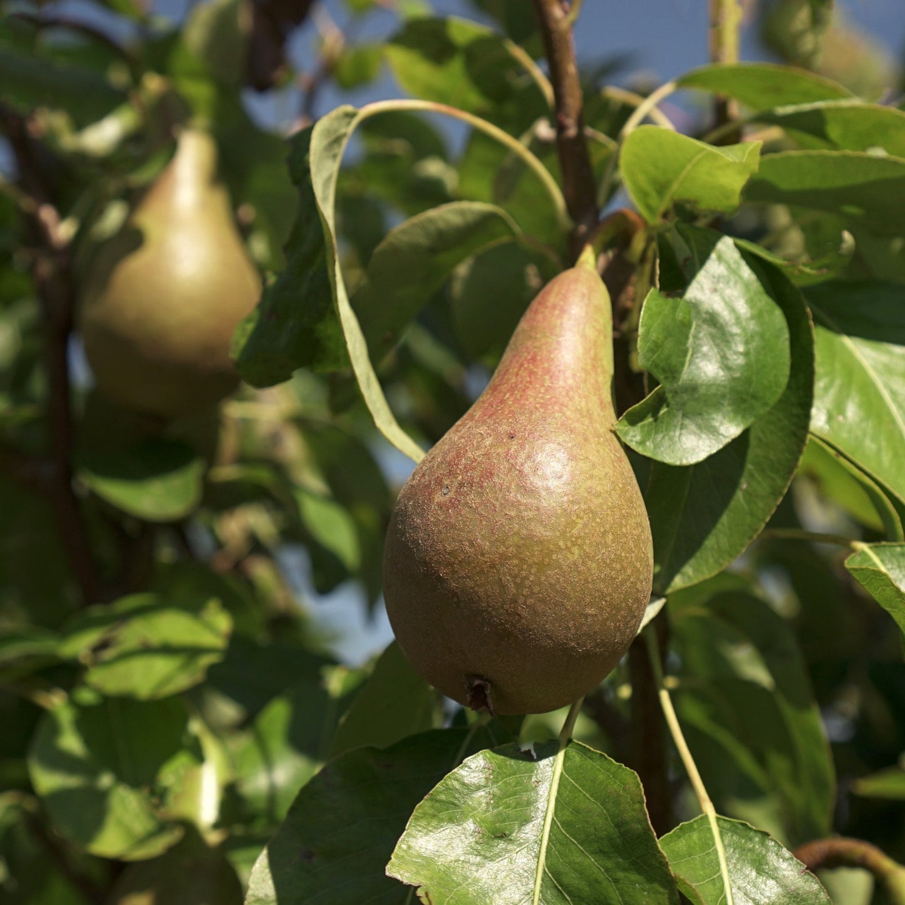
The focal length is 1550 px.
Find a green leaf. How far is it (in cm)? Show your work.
Position in the image: (351, 327)
Opposite edges: (321, 119), (411, 458)
Size in pixels = √((411 − 321)² + (458 − 119)²) = 351 px
Actual size ≈ 9.1 cm
Distance = focal length × actual size ÷ size in pixels = 1550 × 9.1 ÷ 351 = 40.2 cm
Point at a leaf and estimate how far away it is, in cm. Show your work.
Position in the image: (738, 471)
Opposite edges: (672, 590), (808, 319)
Size in pixels = √((808 − 672)² + (590 − 319)²) = 303 px
Actual size ≈ 7.7 cm
Distance = focal length × actual size ÷ size in pixels = 1550 × 7.7 ÷ 303 = 39.4 cm
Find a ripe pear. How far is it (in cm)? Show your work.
Position in the image: (525, 522)
Opposite edges: (489, 707), (583, 258)
Size in pixels = √((583 − 489)² + (707 − 258)²) = 459 px
Actual size ≈ 10.5 cm
Distance = focal length × actual size ÷ size in pixels = 1550 × 10.5 ÷ 459 = 35.5 cm
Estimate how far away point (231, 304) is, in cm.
59.1
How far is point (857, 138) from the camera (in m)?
0.43
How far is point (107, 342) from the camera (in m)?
0.58
